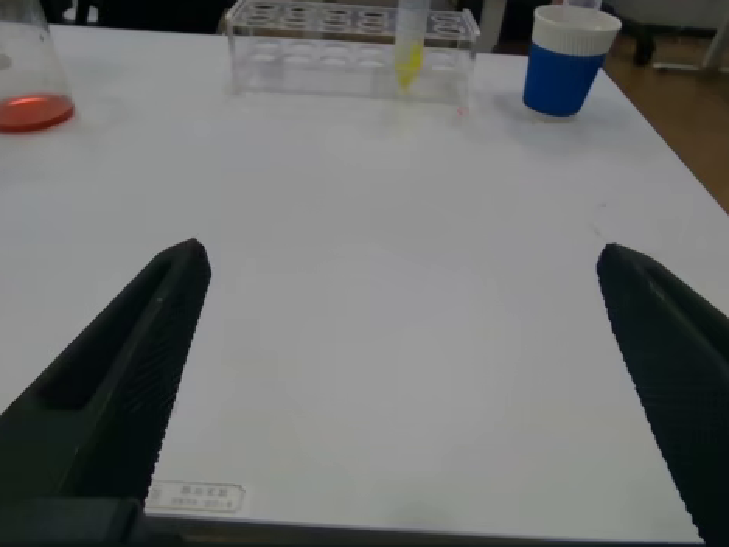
Question: Of the surface at (x=359, y=157) and the surface at (x=583, y=241), is the latter farther from the camera? (Y/N)
Answer: N

Question: Compute the depth of the surface at (x=143, y=114) in camera coordinates. Measure in centimeters. No need to be exact.
Answer: 47 cm

Question: Compared with the surface at (x=708, y=219), is the surface at (x=614, y=437) closer to the camera? (Y/N)
Answer: Y

Question: what depth is the surface at (x=633, y=477) at
Measure in centimeters. No need to be exact.
Answer: 23 cm

